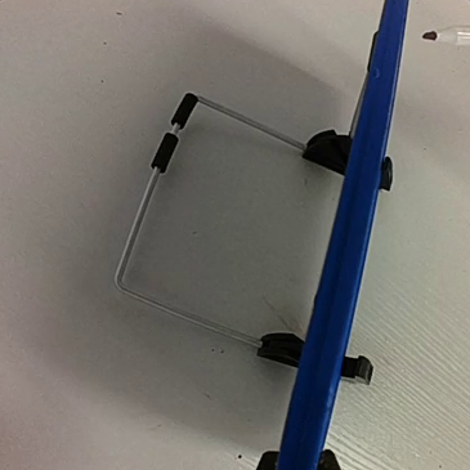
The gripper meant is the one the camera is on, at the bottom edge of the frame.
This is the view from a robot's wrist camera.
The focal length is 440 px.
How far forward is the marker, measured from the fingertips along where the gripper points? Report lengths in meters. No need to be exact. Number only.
0.11

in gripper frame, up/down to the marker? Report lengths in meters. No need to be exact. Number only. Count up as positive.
0.10

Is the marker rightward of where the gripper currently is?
yes

